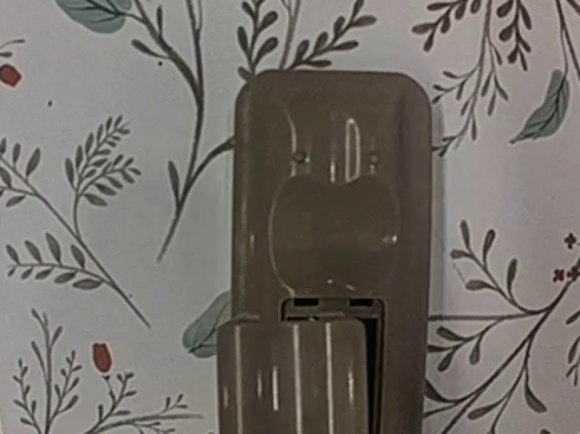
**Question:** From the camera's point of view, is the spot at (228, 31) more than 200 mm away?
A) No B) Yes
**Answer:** A

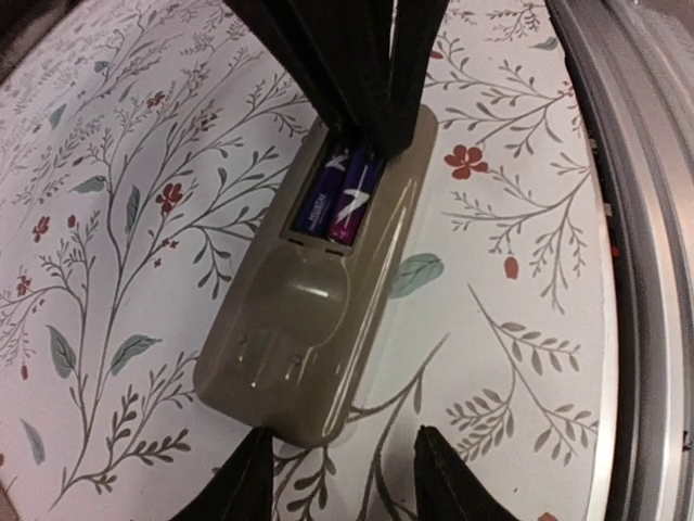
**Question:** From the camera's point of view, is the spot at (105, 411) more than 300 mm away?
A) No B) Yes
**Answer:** A

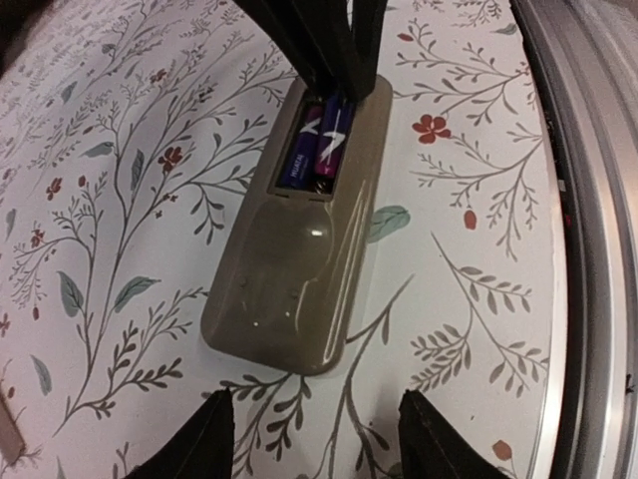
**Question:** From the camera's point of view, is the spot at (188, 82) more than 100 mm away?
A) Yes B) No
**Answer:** A

